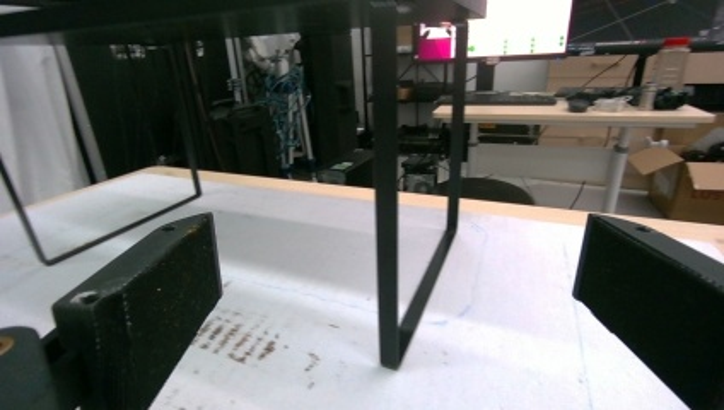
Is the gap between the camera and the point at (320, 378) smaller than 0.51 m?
Yes
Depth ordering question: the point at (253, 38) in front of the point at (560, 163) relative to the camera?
No
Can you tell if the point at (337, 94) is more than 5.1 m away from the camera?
No
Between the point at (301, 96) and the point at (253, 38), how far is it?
0.54 m
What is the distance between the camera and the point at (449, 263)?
0.33 m
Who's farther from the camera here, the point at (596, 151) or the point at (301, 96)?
The point at (301, 96)
